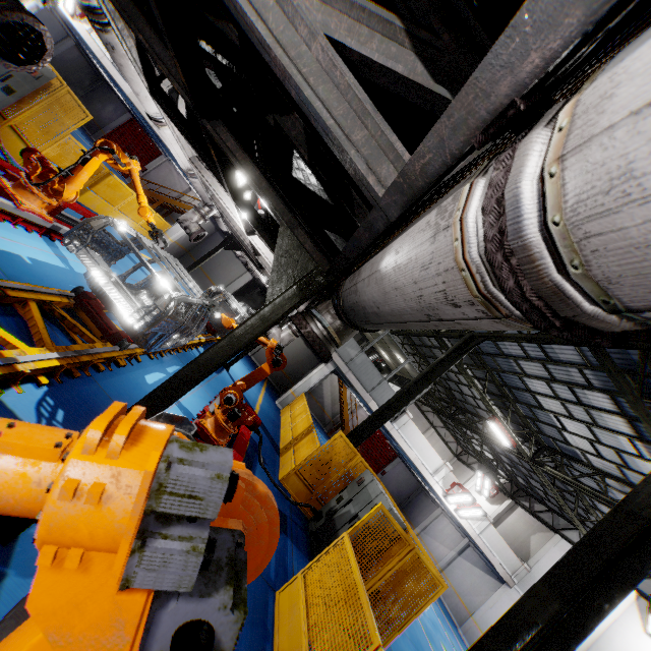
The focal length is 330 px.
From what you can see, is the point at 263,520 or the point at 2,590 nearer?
the point at 263,520

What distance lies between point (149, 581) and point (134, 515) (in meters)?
0.15

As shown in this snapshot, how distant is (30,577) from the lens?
258cm

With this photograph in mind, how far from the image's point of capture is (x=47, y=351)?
13.8ft

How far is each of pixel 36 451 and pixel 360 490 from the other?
30.3 ft

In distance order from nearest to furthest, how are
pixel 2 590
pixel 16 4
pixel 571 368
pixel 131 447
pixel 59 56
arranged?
1. pixel 131 447
2. pixel 2 590
3. pixel 16 4
4. pixel 571 368
5. pixel 59 56

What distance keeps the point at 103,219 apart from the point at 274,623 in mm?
6454

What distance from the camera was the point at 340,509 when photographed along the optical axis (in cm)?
856

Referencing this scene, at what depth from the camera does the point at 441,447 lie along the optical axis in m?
31.0

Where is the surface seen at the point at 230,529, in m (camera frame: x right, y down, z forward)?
(-0.26, 0.55, 0.88)

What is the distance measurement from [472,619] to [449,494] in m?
7.63

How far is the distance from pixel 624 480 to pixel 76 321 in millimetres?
17488

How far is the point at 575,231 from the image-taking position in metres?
0.51

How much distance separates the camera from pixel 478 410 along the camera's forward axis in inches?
805

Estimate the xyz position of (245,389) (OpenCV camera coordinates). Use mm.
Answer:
(-1637, 1303, 6672)

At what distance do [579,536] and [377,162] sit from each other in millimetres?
25823

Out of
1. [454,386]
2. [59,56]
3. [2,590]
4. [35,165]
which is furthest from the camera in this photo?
[59,56]

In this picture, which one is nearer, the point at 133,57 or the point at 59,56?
the point at 133,57

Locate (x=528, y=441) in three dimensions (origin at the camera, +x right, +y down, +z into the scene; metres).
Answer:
(10.37, 5.95, 16.64)

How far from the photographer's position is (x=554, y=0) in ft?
1.57

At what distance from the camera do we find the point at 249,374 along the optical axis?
6734mm

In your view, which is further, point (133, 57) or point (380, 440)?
point (380, 440)

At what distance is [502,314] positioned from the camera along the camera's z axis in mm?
821
